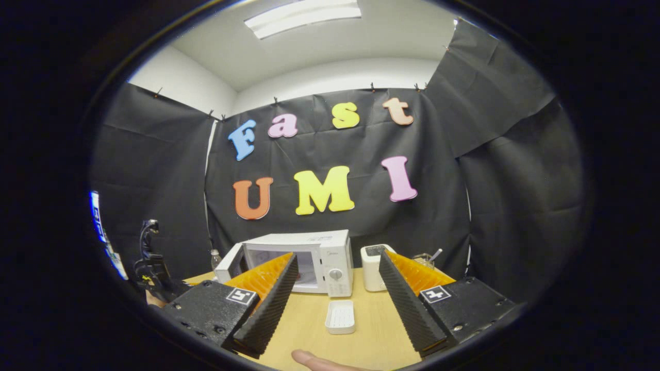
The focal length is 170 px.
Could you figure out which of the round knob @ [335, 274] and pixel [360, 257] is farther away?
Pixel [360, 257] is farther.
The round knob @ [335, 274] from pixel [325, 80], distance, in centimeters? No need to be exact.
They're about 213 centimeters apart.
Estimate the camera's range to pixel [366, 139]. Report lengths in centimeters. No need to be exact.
103 centimeters from the camera.
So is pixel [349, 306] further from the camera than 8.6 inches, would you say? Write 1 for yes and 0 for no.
1
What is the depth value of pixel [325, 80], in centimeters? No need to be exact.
159 centimeters or so.
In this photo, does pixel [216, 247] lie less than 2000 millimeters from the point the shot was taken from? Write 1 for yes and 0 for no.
1
